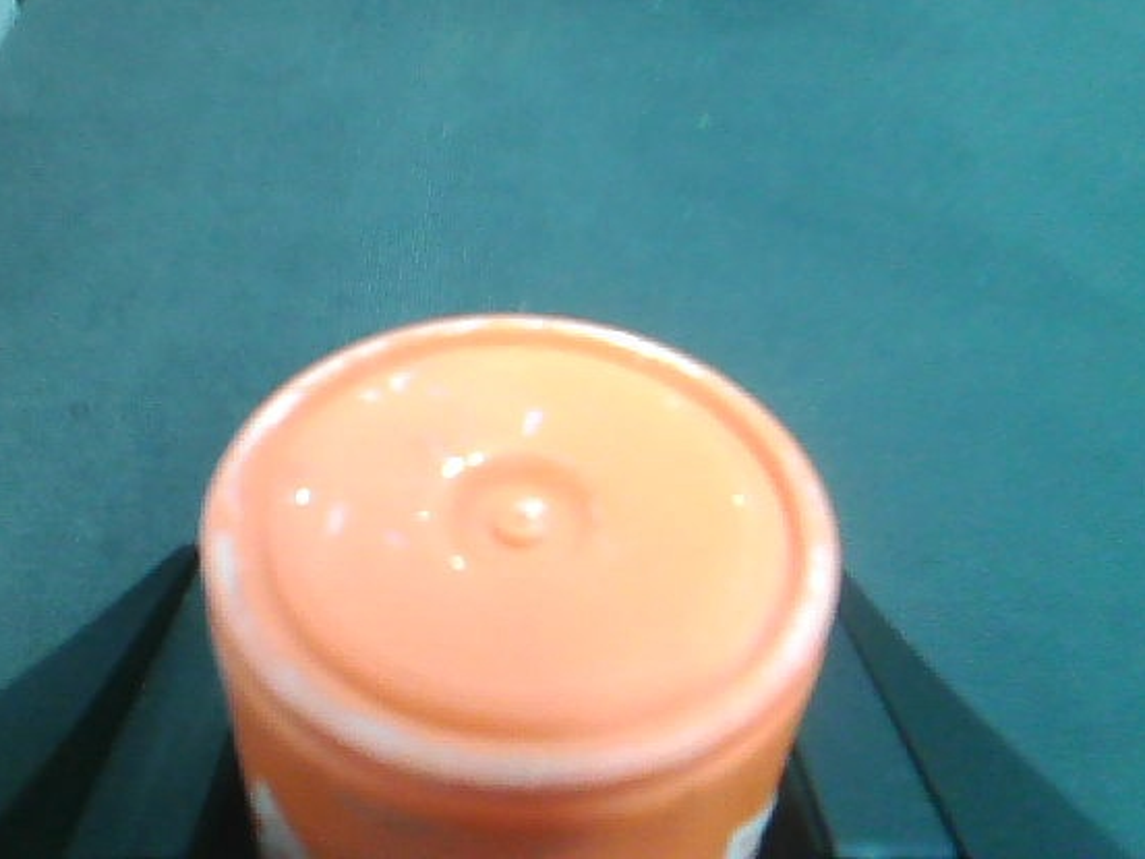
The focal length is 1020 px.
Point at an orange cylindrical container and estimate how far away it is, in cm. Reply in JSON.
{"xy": [520, 559], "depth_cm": 7.7}
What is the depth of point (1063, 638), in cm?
39.9
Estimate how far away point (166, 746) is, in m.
0.082
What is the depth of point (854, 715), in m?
0.082
